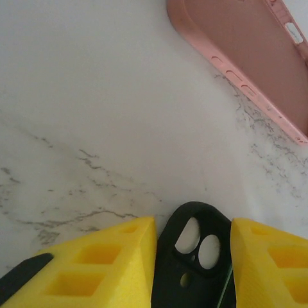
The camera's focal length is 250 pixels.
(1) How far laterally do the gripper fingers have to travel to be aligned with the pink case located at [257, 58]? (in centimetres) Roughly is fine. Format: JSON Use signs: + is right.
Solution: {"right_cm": 4}
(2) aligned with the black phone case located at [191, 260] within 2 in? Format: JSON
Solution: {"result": true}
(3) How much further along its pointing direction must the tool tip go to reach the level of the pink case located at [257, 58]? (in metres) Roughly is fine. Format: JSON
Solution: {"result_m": 0.10}
